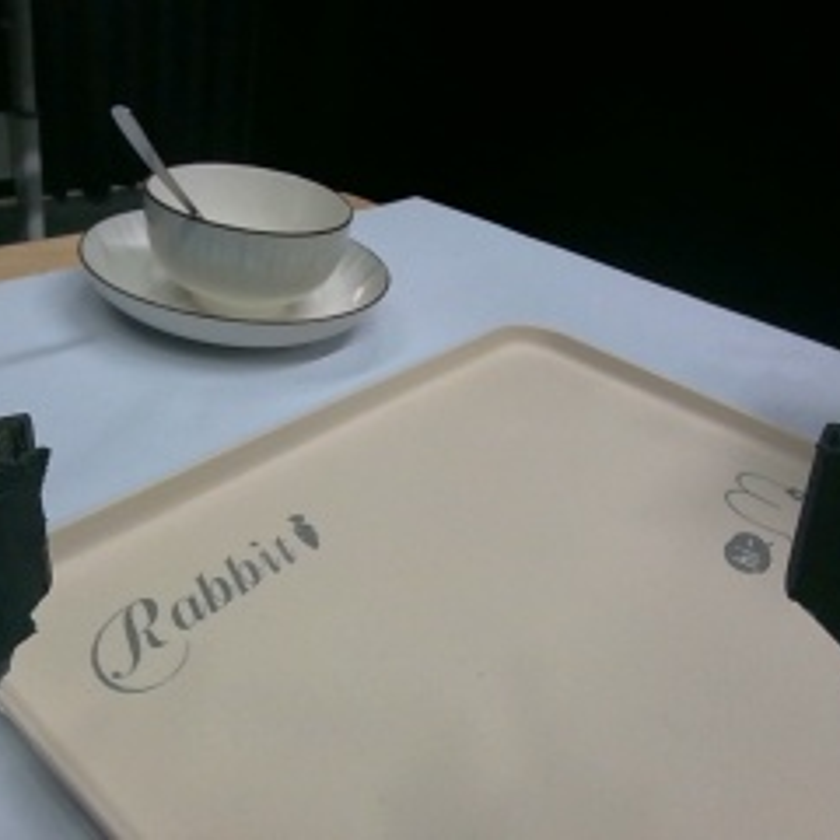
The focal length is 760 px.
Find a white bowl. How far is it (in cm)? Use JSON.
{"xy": [250, 253], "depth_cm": 38.0}
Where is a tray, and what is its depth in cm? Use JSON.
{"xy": [432, 624], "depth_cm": 26.3}
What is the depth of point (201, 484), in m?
0.30
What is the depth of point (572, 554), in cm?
30.8
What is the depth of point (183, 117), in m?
2.65
